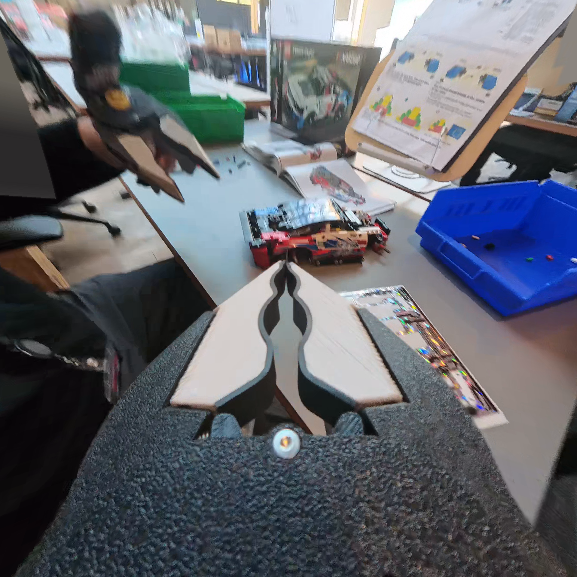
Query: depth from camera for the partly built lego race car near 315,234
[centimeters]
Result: 38.7
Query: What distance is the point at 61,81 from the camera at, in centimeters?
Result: 101.5
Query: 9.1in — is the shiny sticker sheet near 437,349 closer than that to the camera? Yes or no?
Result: No
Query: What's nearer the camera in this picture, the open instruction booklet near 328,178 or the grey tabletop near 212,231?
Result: grey tabletop
